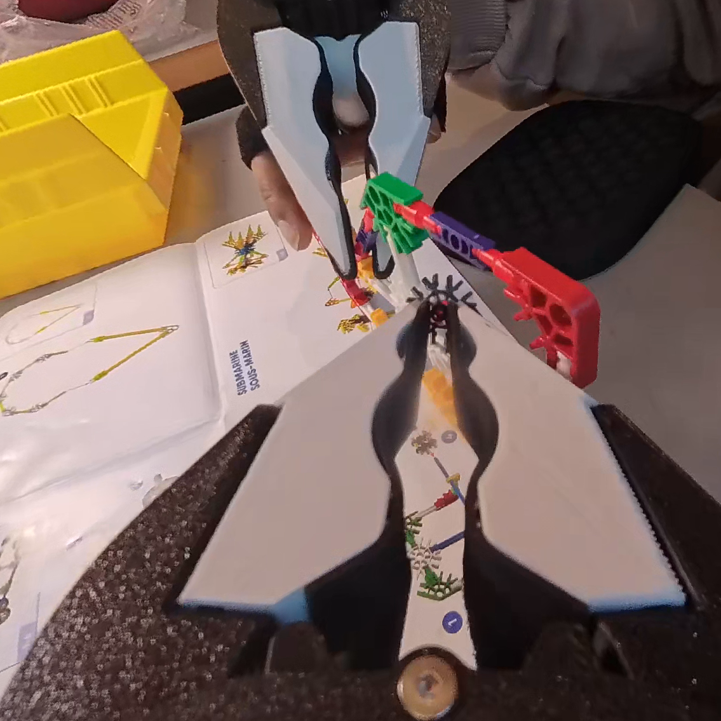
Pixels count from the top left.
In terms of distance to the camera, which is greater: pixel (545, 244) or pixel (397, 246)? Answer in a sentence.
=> My answer is pixel (545, 244).
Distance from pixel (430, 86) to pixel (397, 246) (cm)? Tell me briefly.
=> ~7.7 cm
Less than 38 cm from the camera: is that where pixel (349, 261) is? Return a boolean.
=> true
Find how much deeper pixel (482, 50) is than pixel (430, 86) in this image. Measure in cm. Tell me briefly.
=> Around 10.0 cm deeper.
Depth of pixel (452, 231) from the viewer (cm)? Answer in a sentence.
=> That's 14.0 cm.
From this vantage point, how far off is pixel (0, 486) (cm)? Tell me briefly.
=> Close to 28.4 cm.
